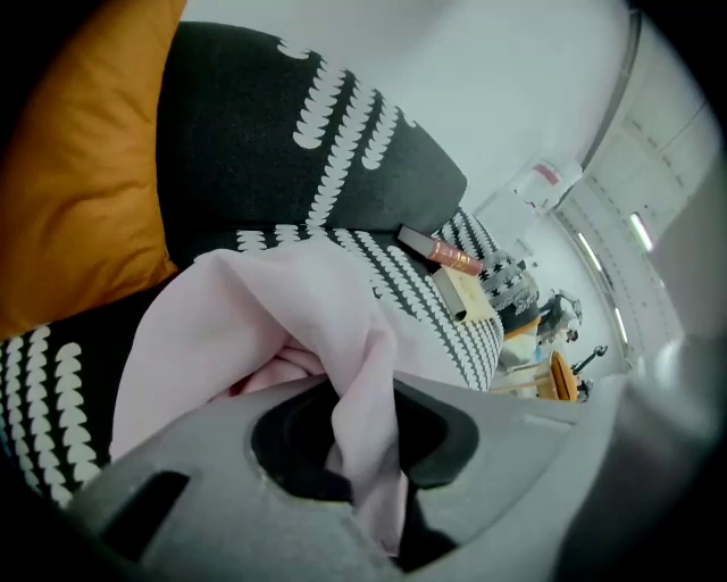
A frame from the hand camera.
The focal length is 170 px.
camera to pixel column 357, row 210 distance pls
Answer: 384 millimetres.
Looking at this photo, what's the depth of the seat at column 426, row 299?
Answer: 391 millimetres.
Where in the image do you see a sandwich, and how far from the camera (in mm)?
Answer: Can't see any sandwich.
